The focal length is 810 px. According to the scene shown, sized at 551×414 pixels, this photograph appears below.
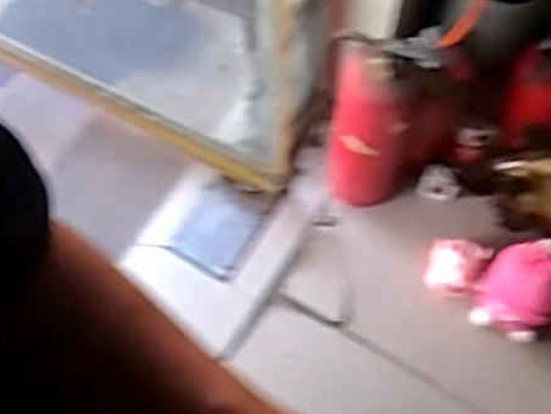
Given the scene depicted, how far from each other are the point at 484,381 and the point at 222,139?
0.670m

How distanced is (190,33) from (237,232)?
0.477m

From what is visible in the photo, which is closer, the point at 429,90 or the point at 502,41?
the point at 429,90

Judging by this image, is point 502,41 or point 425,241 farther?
point 425,241

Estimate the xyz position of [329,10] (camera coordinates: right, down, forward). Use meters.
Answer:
(0.088, -0.322, 1.316)

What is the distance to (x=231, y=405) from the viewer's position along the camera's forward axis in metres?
0.423

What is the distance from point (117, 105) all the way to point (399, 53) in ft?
2.065

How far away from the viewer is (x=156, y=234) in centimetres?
152.5

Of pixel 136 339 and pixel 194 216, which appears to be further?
pixel 194 216

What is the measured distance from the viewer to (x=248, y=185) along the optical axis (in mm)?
1535

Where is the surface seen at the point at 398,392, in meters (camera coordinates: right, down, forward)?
(0.215, 0.324, 1.434)

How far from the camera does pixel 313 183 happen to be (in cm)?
154.8

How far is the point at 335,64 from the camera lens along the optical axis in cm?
128.9

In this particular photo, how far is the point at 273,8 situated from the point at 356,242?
0.463 meters

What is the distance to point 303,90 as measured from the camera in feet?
4.993

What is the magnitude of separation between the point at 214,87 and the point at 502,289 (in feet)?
2.242

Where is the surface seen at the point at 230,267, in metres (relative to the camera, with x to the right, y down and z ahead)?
(-0.084, 0.112, 1.508)

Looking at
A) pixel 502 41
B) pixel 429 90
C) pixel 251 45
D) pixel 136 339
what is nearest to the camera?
pixel 136 339

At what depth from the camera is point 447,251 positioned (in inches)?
56.93

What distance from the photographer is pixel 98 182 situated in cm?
157.1

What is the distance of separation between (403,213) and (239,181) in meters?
0.315

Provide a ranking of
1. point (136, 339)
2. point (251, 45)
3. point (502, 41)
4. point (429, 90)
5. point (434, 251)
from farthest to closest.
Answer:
point (251, 45), point (434, 251), point (502, 41), point (429, 90), point (136, 339)

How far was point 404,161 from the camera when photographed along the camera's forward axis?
1503 millimetres
